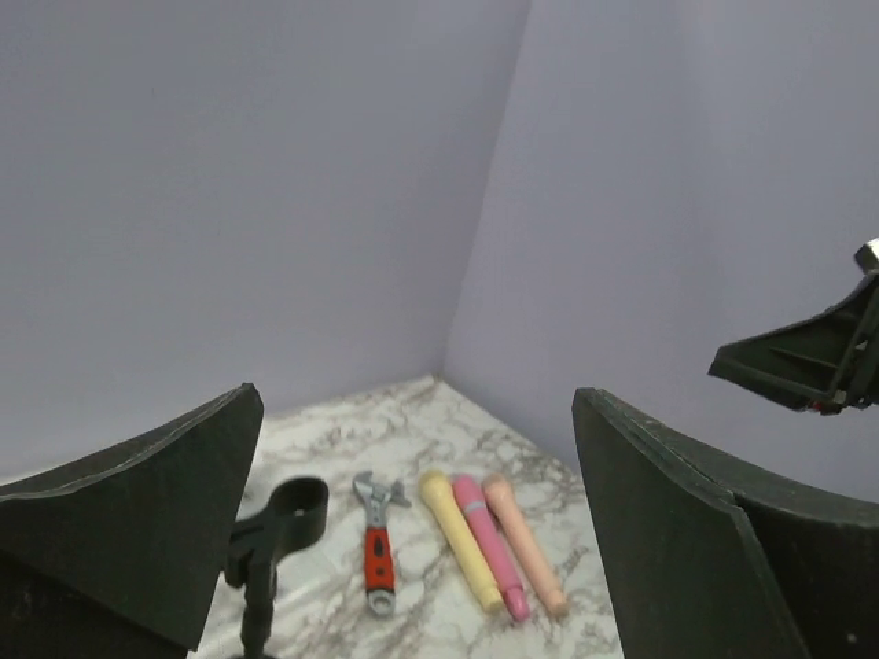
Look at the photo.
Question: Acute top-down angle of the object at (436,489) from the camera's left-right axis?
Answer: 64 degrees

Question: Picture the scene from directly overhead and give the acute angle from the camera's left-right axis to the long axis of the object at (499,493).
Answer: 69 degrees

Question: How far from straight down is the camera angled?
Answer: 69 degrees

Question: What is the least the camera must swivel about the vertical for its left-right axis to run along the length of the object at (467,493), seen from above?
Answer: 70 degrees

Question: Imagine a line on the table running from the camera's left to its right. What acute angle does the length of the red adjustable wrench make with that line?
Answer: 77 degrees

